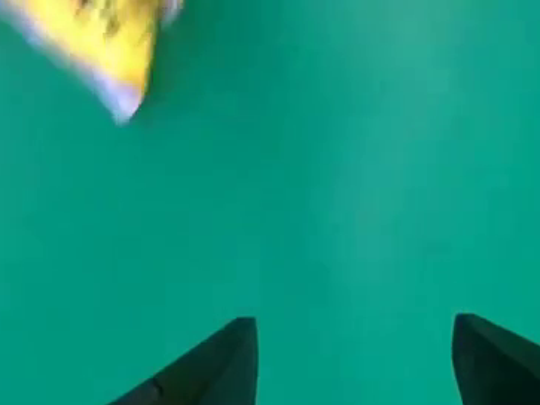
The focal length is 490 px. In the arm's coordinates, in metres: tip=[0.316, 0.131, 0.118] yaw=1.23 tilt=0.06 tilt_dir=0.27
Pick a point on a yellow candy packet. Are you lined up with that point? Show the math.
Yellow candy packet: pixel (94, 29)
Going straight down, the gripper lands at: (323, 199)
Offset right in the image ~ -0.080 m
Offset up in the image ~ 0.069 m
Image right, in the arm's axes = (cos(yaw), sin(yaw)) = (cos(1.23), sin(1.23)) = (0.334, 0.942)
Image up, in the arm's axes = (-sin(yaw), cos(yaw)) = (-0.942, 0.334)
Move = offset right * image right + offset up * image up = -0.080 * (0.334, 0.942) + 0.069 * (-0.942, 0.334) = (-0.092, -0.052) m
Goal = tip + move = (0.316, 0.131) + (-0.092, -0.052) = (0.224, 0.079) m
Distance to move = sqrt((-0.092)**2 + (-0.052)**2) = 0.106 m
Lined up (within 0.02 m)? 0.106 >= 0.02, so no
